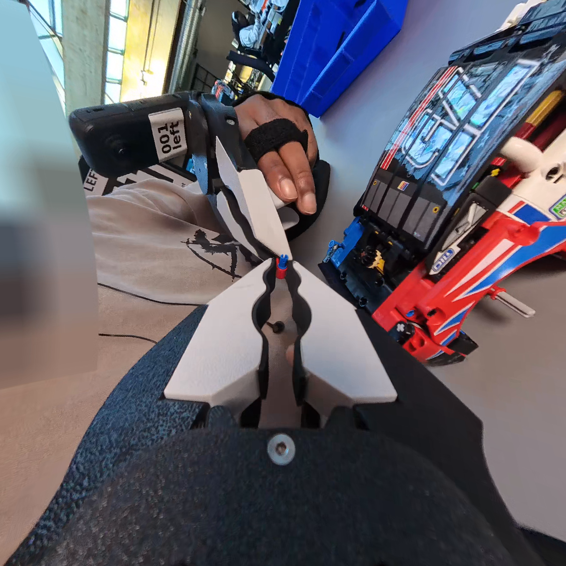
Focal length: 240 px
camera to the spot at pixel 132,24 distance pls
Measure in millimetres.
4636 millimeters

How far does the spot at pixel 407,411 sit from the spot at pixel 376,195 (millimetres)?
136 millimeters

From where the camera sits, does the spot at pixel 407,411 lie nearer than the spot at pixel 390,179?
Yes

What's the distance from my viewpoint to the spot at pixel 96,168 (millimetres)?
178 millimeters

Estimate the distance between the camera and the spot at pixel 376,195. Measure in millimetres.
157 millimeters

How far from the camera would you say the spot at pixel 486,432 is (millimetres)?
121 millimeters

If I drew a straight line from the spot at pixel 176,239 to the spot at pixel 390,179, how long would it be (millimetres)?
277 millimeters

